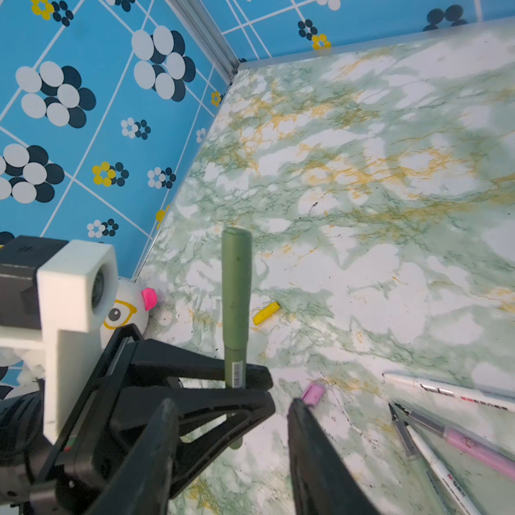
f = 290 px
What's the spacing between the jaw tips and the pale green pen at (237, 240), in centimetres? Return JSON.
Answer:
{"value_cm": 6.1}
